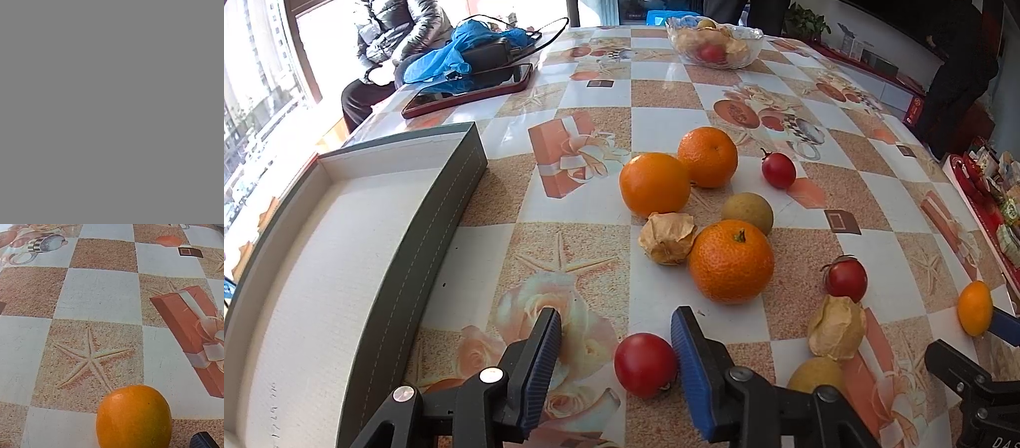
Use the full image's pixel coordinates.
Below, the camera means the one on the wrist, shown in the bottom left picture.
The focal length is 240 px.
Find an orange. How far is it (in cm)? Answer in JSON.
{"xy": [134, 427], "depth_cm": 8.8}
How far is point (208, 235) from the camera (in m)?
0.24
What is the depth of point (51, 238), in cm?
23.1
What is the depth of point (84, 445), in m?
0.11
